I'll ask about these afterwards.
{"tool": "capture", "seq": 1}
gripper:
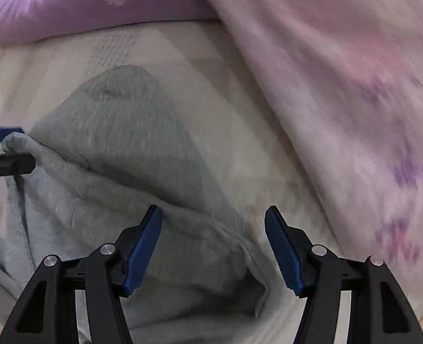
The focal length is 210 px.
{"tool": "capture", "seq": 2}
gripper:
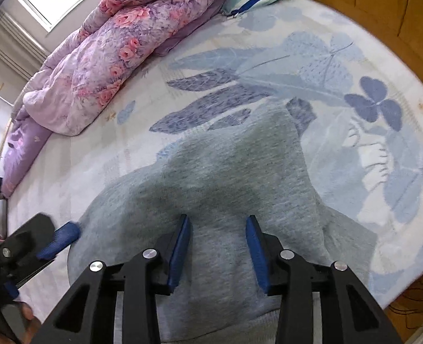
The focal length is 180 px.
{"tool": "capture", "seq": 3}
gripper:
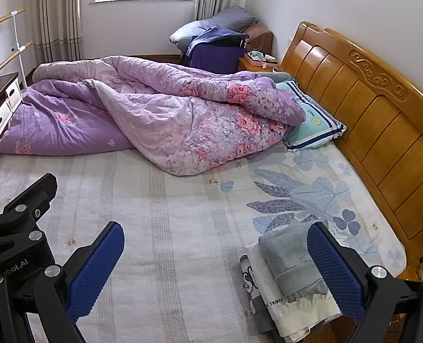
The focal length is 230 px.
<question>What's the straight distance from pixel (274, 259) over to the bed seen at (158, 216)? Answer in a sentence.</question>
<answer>The distance is about 0.449 metres.</answer>
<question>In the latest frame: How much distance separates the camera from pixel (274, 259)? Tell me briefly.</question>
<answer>0.586 metres.</answer>
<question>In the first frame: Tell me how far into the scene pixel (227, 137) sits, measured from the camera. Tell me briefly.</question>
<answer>Close to 0.158 metres.</answer>
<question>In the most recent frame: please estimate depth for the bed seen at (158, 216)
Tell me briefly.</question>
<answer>0.829 metres from the camera.</answer>
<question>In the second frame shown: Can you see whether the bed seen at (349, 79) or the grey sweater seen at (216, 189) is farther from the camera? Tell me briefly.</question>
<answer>The bed, by depth.</answer>
